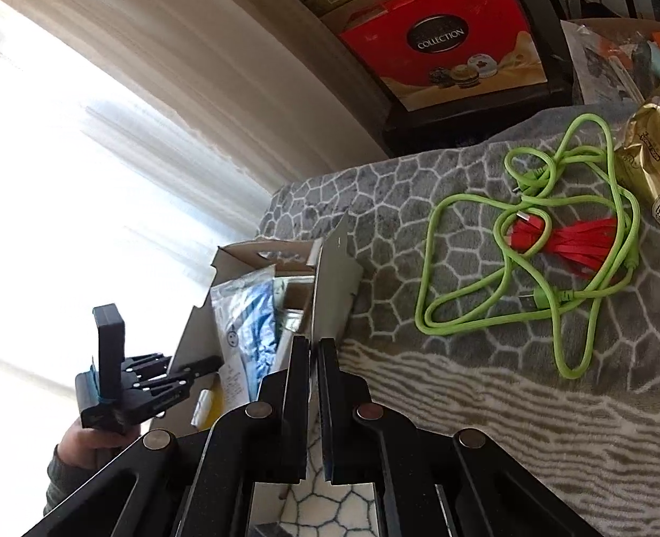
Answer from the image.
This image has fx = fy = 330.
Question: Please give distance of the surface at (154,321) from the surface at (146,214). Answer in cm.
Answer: 22

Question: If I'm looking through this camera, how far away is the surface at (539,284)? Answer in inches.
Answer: 7

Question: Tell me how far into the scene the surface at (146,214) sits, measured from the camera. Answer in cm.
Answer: 50

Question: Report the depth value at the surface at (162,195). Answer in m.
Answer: 0.51

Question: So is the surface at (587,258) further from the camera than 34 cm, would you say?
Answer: No

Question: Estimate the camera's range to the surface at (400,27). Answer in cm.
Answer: 45

